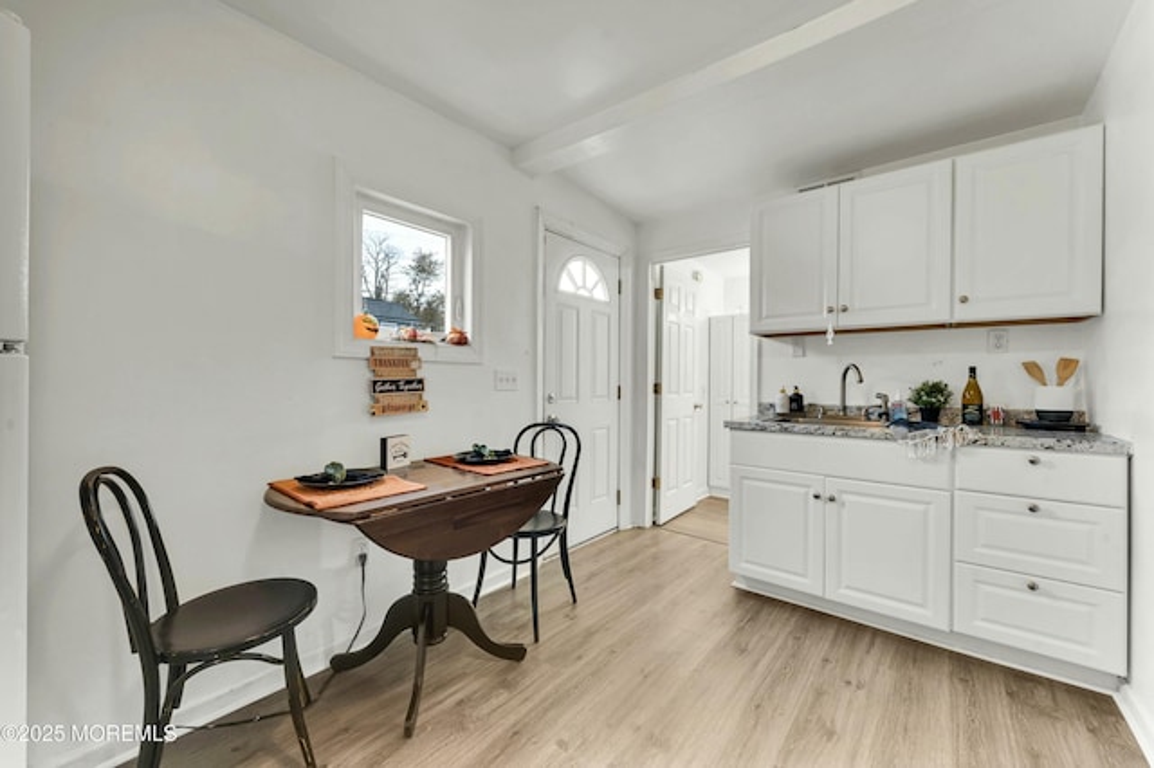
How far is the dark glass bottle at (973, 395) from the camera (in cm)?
236.3
